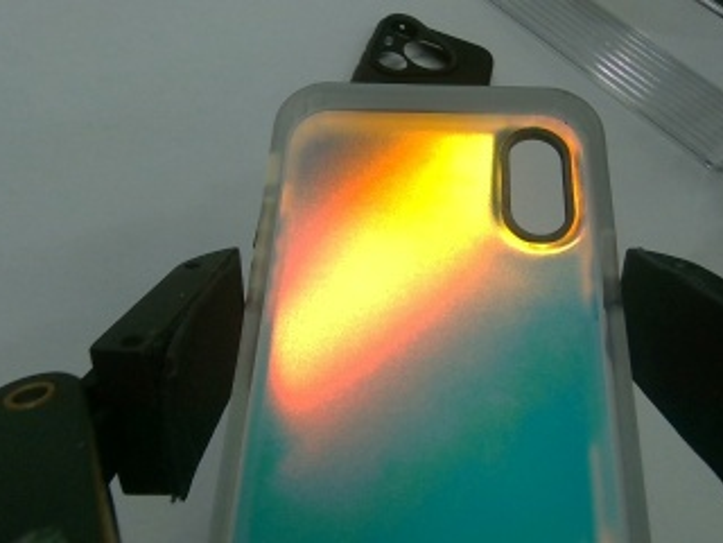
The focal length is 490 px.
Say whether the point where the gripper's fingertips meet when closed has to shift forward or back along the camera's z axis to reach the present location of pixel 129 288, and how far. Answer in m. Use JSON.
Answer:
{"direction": "forward", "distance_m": 0.084}

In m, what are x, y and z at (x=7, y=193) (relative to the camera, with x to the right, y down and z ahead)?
(-0.147, -0.032, 0.208)

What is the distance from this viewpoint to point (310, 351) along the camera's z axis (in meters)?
0.083

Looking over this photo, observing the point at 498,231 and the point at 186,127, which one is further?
the point at 186,127

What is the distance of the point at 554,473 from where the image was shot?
74mm

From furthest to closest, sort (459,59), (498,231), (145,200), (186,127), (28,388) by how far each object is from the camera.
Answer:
(459,59)
(186,127)
(145,200)
(498,231)
(28,388)

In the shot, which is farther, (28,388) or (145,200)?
(145,200)

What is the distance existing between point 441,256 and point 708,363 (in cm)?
4.5

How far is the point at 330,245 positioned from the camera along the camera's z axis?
8.9cm

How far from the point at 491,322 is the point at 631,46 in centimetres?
37.9

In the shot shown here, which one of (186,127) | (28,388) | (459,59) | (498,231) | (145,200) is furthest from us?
(459,59)

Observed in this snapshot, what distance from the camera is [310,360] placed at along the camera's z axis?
0.082 meters

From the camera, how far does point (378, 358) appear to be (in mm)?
82

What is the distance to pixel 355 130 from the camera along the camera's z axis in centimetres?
9.5

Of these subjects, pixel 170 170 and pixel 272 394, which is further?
pixel 170 170

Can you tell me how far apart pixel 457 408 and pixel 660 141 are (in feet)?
1.014

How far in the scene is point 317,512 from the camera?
74 mm

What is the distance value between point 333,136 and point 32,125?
0.660 feet

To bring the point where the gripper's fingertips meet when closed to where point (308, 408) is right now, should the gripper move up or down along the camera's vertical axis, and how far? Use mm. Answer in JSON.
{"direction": "down", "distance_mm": 20}

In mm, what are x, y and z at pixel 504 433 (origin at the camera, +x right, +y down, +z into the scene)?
(23, 26, 77)

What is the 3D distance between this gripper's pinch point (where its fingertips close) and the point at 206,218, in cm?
13.7

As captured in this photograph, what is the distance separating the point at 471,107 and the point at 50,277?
174 mm

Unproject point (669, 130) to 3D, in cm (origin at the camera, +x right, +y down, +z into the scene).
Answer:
(20.4, -9.3, 31.5)

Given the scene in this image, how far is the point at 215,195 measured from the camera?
22.5 cm

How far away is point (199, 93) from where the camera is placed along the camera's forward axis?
258mm

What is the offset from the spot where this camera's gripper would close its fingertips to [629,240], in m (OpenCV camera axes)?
(0.129, -0.018, 0.145)

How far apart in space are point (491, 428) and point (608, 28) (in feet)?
1.312
